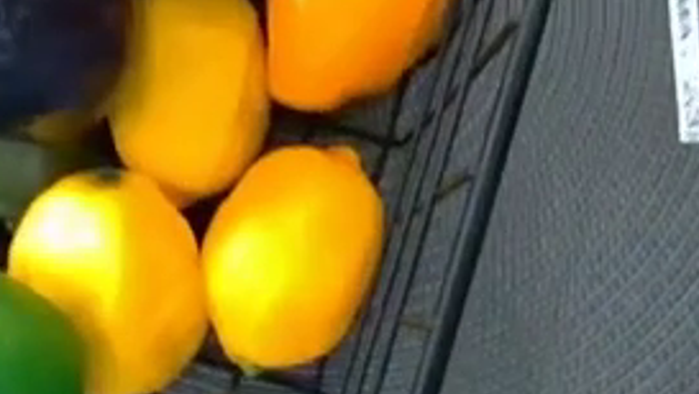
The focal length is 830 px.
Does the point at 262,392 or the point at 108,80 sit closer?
the point at 108,80

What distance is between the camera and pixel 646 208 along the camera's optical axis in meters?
0.265

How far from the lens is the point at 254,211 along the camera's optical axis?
9.13 inches

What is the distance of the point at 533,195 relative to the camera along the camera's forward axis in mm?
270

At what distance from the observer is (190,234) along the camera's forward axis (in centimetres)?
24.6

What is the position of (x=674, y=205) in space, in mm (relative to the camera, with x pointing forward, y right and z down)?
(264, 106, 3)

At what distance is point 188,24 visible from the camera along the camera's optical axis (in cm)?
24.5

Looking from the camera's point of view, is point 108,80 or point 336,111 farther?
point 336,111

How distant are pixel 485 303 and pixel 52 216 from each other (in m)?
0.132

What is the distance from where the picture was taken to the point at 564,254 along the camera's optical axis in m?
0.265

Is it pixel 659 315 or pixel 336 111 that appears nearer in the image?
pixel 659 315

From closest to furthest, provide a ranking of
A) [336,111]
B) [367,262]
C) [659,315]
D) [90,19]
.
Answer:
[90,19] < [367,262] < [659,315] < [336,111]

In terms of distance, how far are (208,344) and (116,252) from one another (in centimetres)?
6.1

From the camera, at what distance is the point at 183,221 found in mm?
243

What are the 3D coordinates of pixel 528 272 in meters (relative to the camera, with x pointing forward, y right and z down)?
(0.265, 0.058, 0.025)

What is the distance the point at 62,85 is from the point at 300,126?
0.090m

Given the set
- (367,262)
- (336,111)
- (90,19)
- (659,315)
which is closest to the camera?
(90,19)

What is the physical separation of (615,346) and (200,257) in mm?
132

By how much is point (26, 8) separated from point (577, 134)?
6.55 inches

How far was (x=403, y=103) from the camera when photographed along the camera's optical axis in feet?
0.915

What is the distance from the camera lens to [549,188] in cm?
26.9

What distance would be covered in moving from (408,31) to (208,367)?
4.86 inches

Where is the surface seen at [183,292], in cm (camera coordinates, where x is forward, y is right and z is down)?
(23.4, -4.6, 2.7)
